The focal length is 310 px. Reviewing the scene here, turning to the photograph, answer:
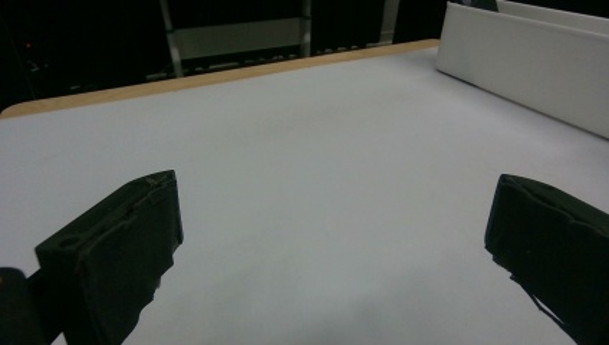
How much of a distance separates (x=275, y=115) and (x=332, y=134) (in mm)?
73

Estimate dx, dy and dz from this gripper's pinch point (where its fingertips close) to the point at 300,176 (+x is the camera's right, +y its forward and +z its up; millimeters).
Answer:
(-13, 157, -1)

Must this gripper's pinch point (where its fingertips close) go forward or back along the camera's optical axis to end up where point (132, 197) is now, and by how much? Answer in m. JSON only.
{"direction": "back", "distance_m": 0.040}

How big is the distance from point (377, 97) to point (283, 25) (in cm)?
154.6

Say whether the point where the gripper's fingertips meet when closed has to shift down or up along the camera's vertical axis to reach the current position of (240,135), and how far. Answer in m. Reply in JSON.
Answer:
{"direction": "up", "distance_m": 0.040}

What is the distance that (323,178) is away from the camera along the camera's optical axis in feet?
0.874

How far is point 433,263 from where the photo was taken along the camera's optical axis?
0.201m

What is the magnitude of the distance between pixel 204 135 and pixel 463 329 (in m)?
0.267

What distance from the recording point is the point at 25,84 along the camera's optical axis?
1096 millimetres

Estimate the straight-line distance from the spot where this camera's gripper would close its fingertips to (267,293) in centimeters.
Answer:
10.3

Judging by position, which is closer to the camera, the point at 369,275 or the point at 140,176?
the point at 369,275

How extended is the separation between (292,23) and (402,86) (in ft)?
5.045

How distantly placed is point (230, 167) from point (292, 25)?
1.716 meters

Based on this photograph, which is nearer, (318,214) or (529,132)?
(318,214)

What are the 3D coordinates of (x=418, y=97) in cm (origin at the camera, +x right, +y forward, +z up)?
(14.9, 40.5, 9.9)

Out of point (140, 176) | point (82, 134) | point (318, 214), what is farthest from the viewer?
point (82, 134)

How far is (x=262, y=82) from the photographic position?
1.408 feet

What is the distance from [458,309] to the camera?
0.578 ft

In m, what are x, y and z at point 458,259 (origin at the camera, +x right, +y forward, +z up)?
(0.101, 0.204, -0.057)

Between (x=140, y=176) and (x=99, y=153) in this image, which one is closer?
(x=140, y=176)

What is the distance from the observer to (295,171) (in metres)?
0.274

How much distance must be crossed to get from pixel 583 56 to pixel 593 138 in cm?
8.7

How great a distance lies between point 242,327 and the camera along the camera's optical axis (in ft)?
0.543

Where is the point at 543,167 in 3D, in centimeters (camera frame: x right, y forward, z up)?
(22.4, 29.0, 0.5)

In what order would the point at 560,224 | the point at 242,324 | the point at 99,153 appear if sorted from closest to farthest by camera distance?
the point at 560,224 < the point at 242,324 < the point at 99,153

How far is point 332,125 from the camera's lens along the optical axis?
34.0 centimetres

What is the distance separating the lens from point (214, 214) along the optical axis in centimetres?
22.9
